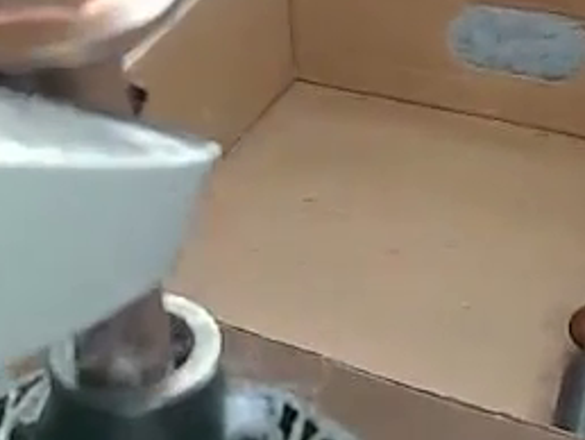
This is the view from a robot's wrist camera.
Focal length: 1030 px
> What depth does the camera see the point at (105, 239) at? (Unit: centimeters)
Around 8.0 cm.
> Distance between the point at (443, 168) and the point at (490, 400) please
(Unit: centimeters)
Around 10.9 cm.
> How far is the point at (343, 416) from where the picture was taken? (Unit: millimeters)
Around 228 mm.
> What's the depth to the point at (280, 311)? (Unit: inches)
Around 12.5 in.
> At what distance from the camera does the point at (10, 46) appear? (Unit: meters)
Around 0.076 m.
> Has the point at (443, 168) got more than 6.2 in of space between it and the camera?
Yes.
